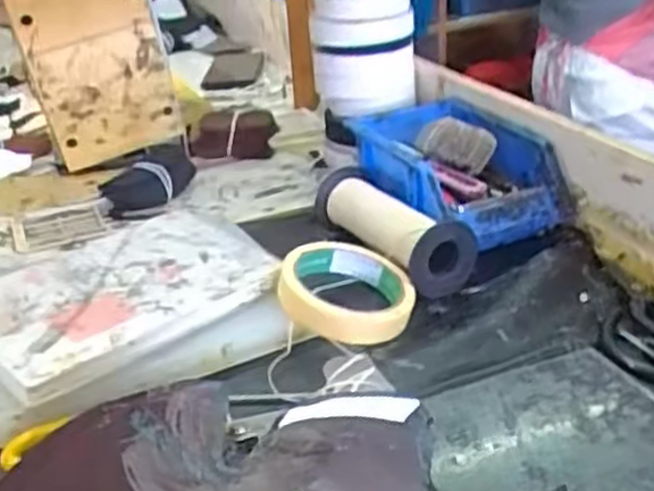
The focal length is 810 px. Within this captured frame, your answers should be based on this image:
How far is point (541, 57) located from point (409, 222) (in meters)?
1.41

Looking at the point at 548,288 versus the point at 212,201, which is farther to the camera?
the point at 212,201

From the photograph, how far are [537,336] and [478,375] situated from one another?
0.07 meters

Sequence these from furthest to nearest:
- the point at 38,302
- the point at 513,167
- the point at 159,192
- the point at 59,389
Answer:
the point at 159,192
the point at 513,167
the point at 38,302
the point at 59,389

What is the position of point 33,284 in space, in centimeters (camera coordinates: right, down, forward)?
(-21.8, 2.9, 59.4)

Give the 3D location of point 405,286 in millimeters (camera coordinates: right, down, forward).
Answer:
(57, 30, 586)

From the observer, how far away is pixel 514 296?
23.42 inches

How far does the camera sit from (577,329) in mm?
552

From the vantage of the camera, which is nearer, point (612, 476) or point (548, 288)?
point (612, 476)

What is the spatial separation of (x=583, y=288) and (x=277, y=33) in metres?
0.91

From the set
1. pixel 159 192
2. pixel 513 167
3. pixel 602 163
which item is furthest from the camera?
pixel 159 192

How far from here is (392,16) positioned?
829 millimetres

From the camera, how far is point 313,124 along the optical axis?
1043 millimetres

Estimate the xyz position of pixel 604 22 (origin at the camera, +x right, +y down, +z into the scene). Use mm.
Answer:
(604, -486, 1770)

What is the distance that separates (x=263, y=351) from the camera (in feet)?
1.80

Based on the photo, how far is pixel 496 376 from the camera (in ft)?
1.61

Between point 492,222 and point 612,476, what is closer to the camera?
point 612,476

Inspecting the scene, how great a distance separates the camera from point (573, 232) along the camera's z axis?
2.220ft

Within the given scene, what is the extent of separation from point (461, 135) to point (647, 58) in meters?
1.33

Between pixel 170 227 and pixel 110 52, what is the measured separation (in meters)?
0.29

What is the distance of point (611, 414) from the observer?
45.1 cm

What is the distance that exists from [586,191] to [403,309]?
210mm

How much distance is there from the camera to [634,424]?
44.5 cm
